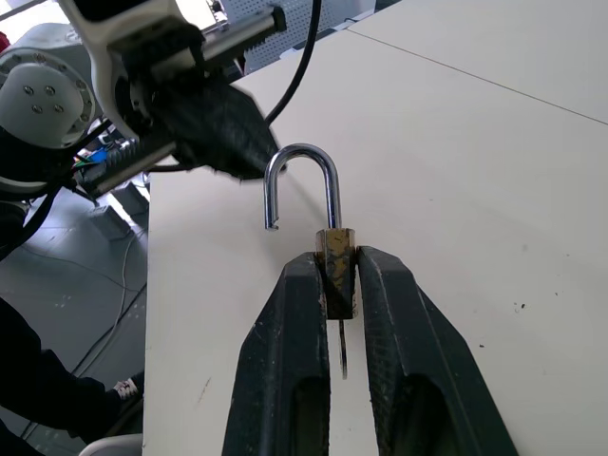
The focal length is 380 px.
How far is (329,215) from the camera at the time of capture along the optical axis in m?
0.10

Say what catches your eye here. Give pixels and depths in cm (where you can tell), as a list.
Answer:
- shackle (302, 150): 10.8 cm
- key (343, 352)
- brass padlock (334, 267): 9.5 cm

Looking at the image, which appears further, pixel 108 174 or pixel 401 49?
pixel 401 49

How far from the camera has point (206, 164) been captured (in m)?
0.17

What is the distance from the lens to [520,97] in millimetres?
335

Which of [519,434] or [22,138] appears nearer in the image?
[519,434]

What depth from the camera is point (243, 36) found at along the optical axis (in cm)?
16.0

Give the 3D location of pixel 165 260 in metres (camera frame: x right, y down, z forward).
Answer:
(-0.121, 0.030, 0.337)

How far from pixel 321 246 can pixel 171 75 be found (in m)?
0.11

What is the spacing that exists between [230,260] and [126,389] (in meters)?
0.81

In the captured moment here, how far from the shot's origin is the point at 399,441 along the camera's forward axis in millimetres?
64

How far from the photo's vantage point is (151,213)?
0.41m

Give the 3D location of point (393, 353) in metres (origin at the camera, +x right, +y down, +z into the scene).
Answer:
(0.016, 0.021, 0.063)

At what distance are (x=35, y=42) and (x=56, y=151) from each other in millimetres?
65

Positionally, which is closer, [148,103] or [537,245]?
[148,103]

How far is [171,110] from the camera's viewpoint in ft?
0.51

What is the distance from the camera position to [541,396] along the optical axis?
167 mm

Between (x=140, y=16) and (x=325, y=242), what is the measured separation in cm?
12.8
